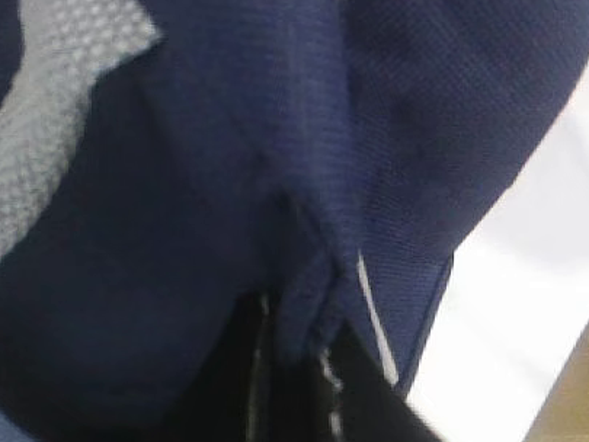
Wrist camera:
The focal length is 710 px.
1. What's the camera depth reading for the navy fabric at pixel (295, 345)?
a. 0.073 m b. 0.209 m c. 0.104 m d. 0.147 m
c.
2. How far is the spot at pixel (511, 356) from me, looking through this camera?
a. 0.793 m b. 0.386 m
b.
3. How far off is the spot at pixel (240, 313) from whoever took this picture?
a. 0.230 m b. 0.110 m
b.
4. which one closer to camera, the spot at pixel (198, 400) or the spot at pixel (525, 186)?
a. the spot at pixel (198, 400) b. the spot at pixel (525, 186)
a.
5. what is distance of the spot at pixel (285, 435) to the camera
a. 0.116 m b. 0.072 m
a.
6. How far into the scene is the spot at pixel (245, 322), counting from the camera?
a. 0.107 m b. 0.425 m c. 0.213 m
a.
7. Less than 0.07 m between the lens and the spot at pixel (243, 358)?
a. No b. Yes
a.
